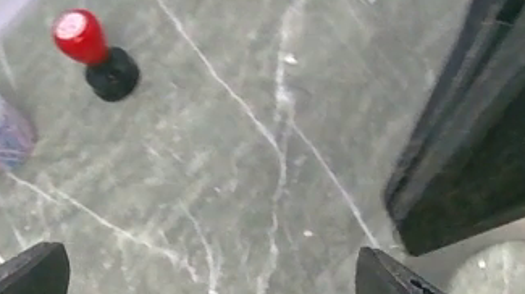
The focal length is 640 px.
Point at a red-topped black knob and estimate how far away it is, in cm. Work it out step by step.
Pixel: (113, 75)
Endpoints: (61, 16), (128, 92)
Apparent span = sqrt((128 - 61)**2 + (92 - 16)**2) = 101 px
Physical span ~ 7.9 cm
Distance from the camera = focal length * physical span / apparent span = 640 * 7.9 / 101 = 50.1 cm
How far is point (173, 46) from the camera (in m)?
0.520
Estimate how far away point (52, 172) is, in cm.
50.4
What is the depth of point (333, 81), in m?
0.458
